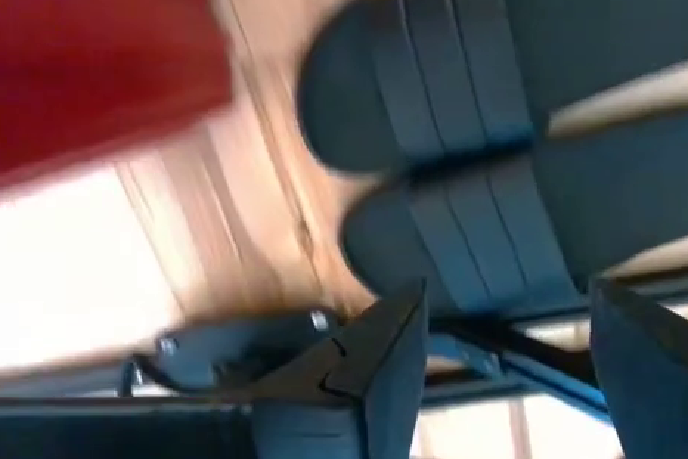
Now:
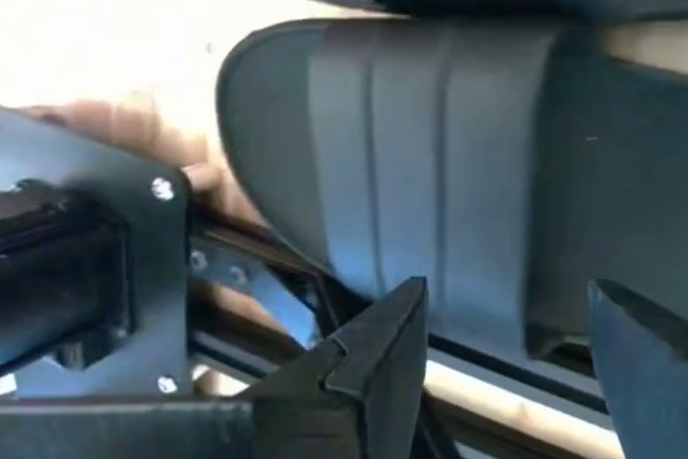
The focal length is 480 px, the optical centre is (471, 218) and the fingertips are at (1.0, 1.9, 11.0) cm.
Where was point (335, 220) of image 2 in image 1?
[456, 285]
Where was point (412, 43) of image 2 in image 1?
[463, 180]
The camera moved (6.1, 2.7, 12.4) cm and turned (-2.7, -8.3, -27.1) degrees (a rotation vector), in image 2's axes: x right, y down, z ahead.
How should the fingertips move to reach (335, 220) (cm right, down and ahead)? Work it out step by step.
Same point in image 1: (456, 285)
Lens distortion: small
Without the rotation = (456, 285) rotated by (2.7, 8.3, 27.1) degrees = (499, 265)
Disparity in x = 499 − 335 = 164 px
Pixels from centre = 499 − 471 = 28 px
Depth = (focal length × move right − pixels from centre × move ahead) / disparity = (480 × 6.1 − 28 × 12.4) / 164 = (2928 − 347.2) / 164 = 2580.8 / 164 = 15.7 cm
Right of the camera = (x − centre x) × depth / focal length = (335 − 471) × 15.7 / 480 = -4.4 cm
Down from the camera = (y − centre y) × depth / focal length = (220 − 218) × 15.7 / 480 = 0.1 cm
From the fingertips = (right, down, depth) − fingertips = (-4.4, 0.1, 15.7) − (1.0, 1.9, 11.0) = (-5.4, -1.8, 4.7) cm
Between the fingers? no
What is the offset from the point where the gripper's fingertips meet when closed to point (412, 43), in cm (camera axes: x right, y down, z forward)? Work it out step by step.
Same point in image 1: (463, 180)
Lens distortion: small
Without the rotation = (463, 180) rotated by (2.7, 8.3, 27.1) degrees = (554, 174)
Disparity in x = 554 − 412 = 142 px
Pixels from centre = 554 − 471 = 83 px
Depth = (focal length × move right − pixels from centre × move ahead) / disparity = (480 × 6.1 − 83 × 12.4) / 142 = (2928 − 1029.2) / 142 = 1898.8 / 142 = 13.4 cm
Right of the camera = (x − centre x) × depth / focal length = (412 − 471) × 13.4 / 480 = -1.6 cm
Down from the camera = (y − centre y) × depth / focal length = (43 − 218) × 13.4 / 480 = -4.9 cm
From the fingertips = (right, down, depth) − fingertips = (-1.6, -4.9, 13.4) − (1.0, 1.9, 11.0) = (-2.6, -6.8, 2.4) cm
Between the fingers? no
